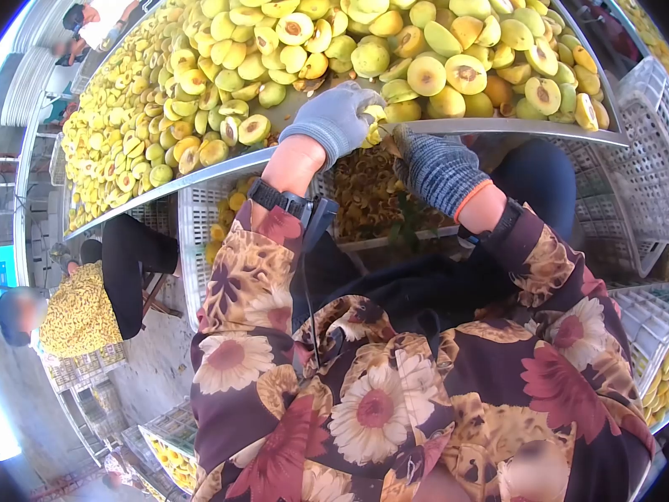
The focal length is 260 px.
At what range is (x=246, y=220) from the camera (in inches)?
9.60

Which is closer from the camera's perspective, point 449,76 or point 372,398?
point 372,398

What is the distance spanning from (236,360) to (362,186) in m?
0.55

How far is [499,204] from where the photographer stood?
0.746 feet

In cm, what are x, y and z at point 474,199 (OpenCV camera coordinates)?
(14.6, -5.4, 23.7)

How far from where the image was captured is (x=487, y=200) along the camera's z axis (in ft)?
0.76

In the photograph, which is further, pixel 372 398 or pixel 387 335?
pixel 387 335

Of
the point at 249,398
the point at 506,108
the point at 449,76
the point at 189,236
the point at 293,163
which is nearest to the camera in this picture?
the point at 249,398

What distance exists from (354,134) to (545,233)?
23.9 centimetres

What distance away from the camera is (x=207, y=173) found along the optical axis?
1.408 ft

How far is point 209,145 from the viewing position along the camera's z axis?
43.7 centimetres

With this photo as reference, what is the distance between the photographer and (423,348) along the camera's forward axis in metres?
0.21

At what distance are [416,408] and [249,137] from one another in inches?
18.18

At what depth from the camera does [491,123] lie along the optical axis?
0.921 ft

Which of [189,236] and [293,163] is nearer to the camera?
[293,163]

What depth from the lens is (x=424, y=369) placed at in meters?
0.20

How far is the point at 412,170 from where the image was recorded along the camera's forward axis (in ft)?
0.91

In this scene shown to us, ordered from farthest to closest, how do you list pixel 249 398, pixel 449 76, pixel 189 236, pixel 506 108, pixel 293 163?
pixel 189 236, pixel 506 108, pixel 449 76, pixel 293 163, pixel 249 398

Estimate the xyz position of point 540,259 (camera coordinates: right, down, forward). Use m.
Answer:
(0.220, 0.008, 0.210)

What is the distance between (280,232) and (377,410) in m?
0.19

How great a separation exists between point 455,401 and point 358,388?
0.09 meters

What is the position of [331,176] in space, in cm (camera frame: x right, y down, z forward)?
(-0.9, -20.6, 69.4)

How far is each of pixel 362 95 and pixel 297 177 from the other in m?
0.12
